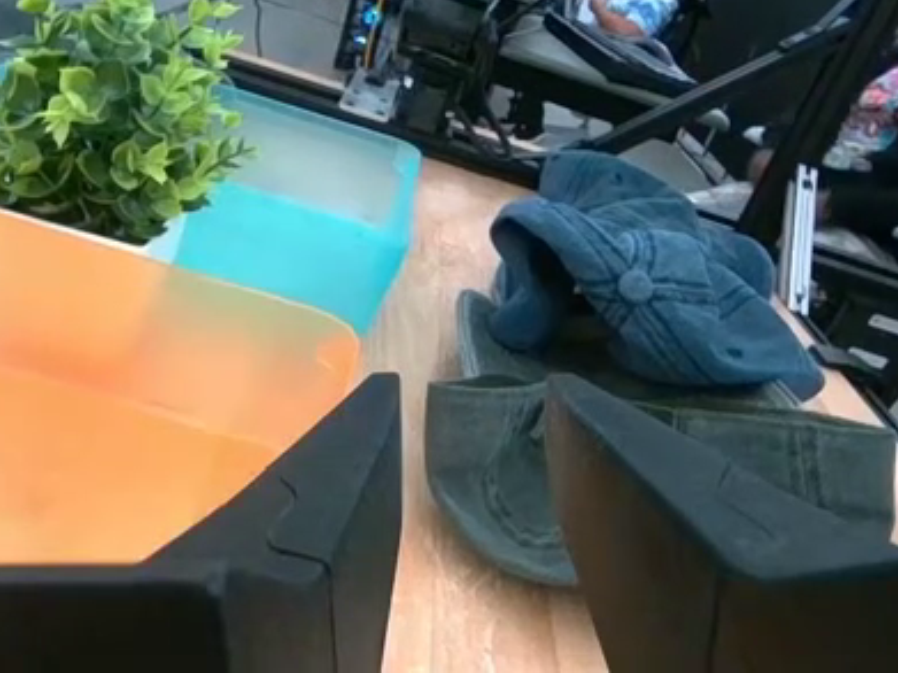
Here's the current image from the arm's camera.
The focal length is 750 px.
On which side, left or right, of the fingers is the teal bin at column 302, row 233?
Answer: Pretty sure it's left.
How far is the teal bin at column 302, row 233 in front of your fingers, counting only the gripper's forward direction?
Answer: Approx. 23.9 centimetres.
